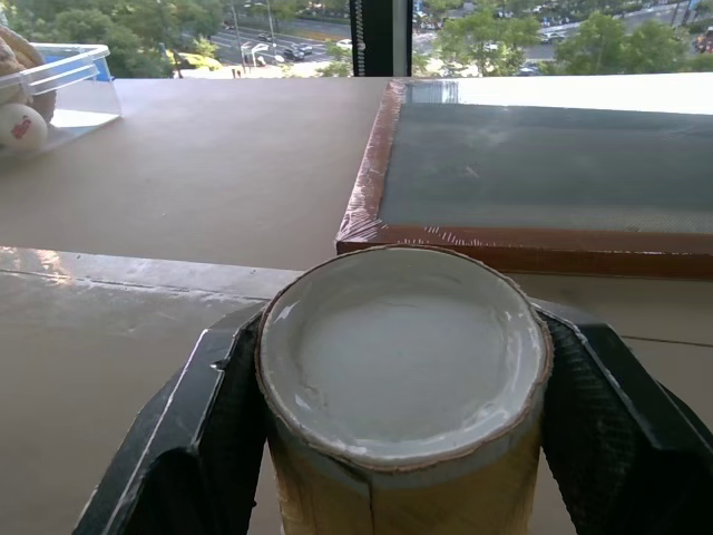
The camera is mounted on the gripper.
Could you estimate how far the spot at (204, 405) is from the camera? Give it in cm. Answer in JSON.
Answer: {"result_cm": 6.3}
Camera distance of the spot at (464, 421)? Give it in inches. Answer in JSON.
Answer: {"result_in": 2.6}
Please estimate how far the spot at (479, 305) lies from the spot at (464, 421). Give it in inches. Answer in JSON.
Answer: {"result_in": 1.0}
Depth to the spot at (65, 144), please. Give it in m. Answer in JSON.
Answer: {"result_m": 0.422}
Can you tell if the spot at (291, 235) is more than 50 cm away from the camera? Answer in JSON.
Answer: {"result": false}
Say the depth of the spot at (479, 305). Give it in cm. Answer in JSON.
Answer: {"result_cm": 8.3}
